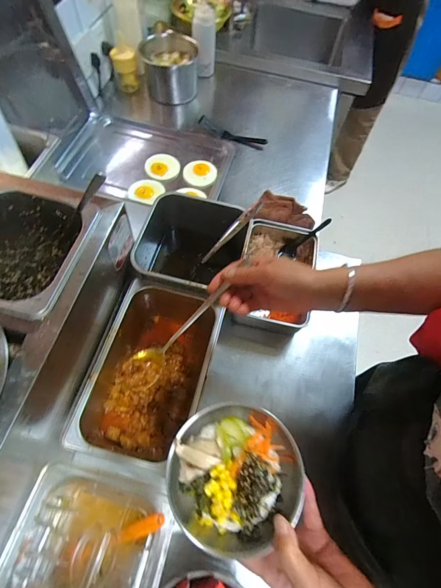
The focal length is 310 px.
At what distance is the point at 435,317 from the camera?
1.153 ft

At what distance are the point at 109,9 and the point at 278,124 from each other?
1.815 ft

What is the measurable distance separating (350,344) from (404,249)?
1757mm

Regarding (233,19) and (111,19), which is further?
(233,19)

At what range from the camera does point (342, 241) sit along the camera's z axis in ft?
6.36

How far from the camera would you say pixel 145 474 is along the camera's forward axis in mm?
396

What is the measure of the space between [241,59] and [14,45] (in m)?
0.67

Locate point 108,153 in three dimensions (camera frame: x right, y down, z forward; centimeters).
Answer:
(-30.0, -37.7, 84.5)

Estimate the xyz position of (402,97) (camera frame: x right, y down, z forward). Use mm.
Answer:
(1256, -1353, 2171)

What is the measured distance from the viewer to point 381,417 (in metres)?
0.41

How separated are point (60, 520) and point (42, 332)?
0.22m

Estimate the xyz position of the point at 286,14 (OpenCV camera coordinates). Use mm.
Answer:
(246, -1045, 1176)

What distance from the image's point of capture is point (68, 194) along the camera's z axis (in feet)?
1.43

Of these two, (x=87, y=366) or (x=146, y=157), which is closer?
(x=87, y=366)

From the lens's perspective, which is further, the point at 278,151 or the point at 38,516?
the point at 278,151

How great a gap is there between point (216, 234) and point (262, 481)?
1.487 ft

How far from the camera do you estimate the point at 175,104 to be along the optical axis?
937 millimetres

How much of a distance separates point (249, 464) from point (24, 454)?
287mm

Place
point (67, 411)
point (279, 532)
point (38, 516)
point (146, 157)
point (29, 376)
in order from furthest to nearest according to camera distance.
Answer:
point (146, 157), point (67, 411), point (38, 516), point (29, 376), point (279, 532)

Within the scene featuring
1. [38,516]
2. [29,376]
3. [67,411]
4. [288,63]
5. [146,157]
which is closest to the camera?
[29,376]

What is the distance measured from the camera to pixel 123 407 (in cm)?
48.6

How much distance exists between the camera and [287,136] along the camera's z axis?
2.925 ft

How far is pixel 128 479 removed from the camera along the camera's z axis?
1.297 ft
